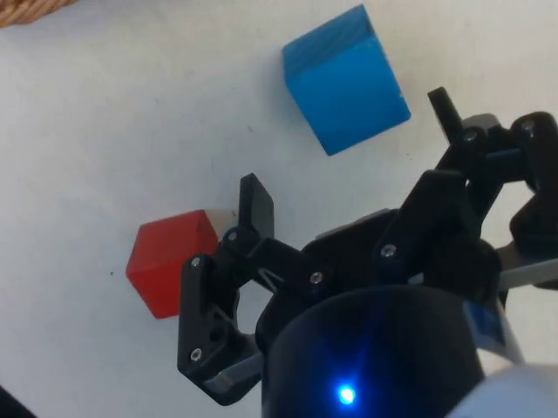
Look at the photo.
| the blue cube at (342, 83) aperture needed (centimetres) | 4.6 |
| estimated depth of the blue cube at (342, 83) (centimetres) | 25.4 |
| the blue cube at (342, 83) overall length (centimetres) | 6.7 |
